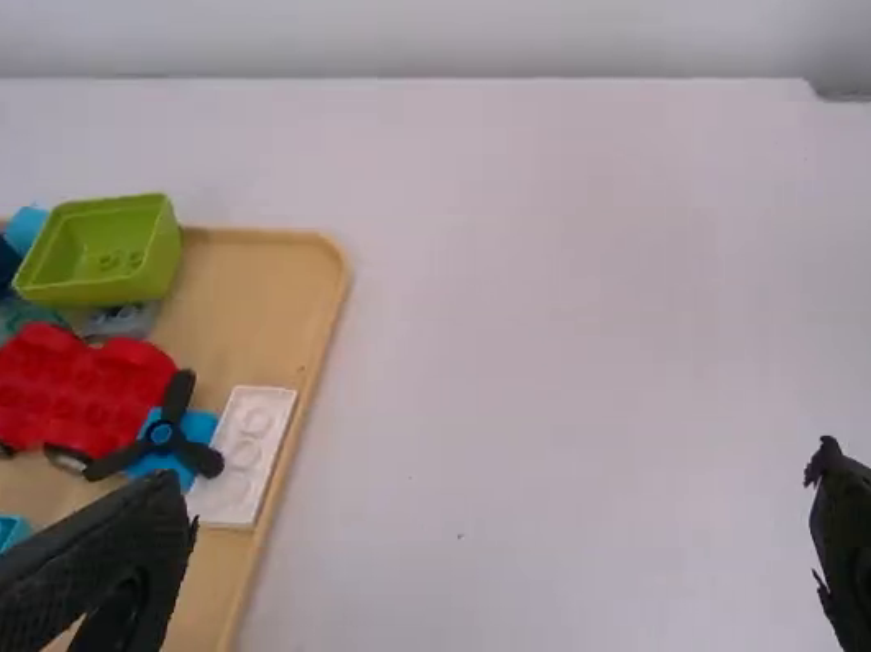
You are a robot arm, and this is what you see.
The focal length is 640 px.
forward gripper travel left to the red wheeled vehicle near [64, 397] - 7 inches
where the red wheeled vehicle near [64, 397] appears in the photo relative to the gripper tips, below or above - above
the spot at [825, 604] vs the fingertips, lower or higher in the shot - lower
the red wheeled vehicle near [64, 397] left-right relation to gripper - left
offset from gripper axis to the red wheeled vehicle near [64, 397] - left: 8 inches; down: 4 inches
